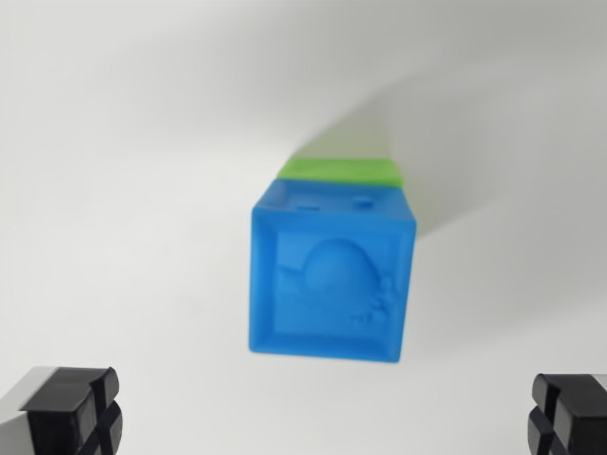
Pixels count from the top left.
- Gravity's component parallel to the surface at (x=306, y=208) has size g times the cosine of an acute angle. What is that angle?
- ~2°.
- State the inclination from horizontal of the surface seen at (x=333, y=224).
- ~6°.
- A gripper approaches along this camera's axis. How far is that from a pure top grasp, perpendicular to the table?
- ~16°.
